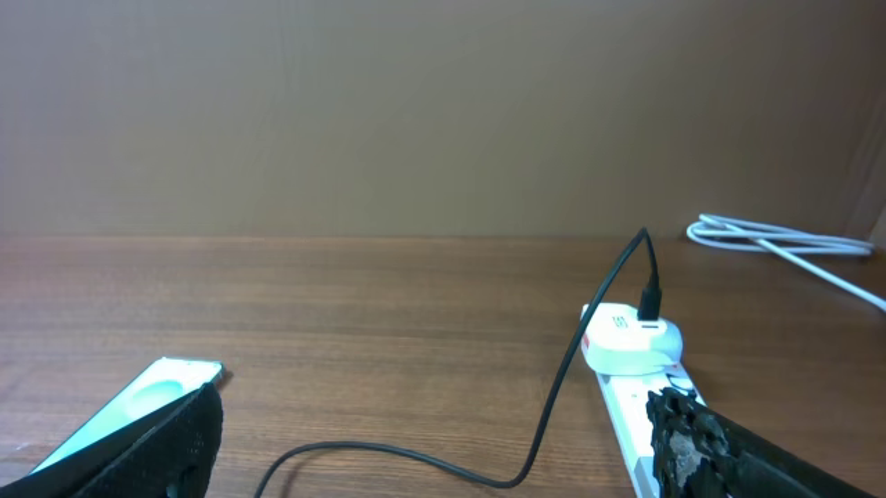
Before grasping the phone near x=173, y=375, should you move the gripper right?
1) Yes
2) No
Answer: 2
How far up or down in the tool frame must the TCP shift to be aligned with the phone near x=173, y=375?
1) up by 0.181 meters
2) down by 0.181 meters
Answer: 2
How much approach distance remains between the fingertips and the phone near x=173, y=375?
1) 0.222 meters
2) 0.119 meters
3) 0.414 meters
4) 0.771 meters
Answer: 1
